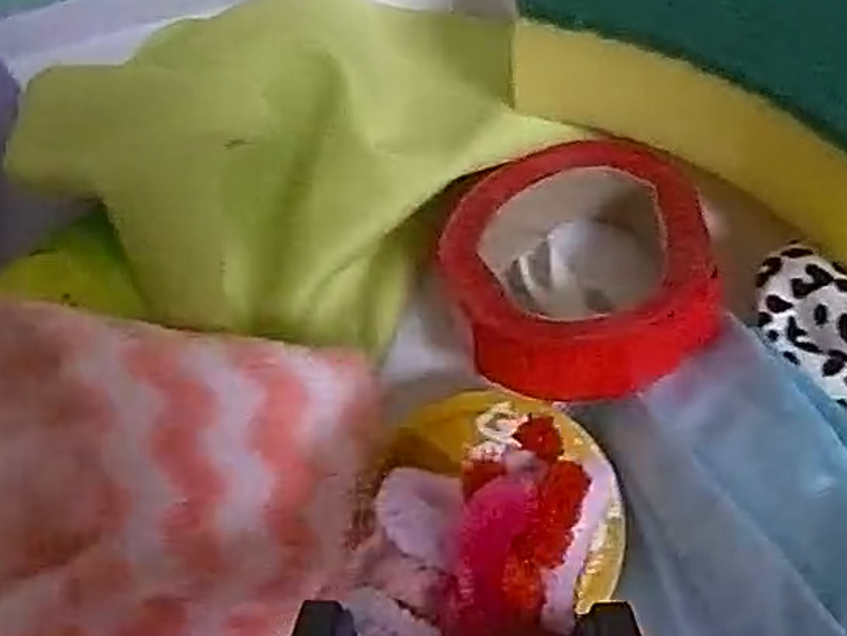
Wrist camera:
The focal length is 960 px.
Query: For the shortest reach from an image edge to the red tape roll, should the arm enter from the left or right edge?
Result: Right
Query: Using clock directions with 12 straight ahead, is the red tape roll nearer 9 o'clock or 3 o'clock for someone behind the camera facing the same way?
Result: 3 o'clock
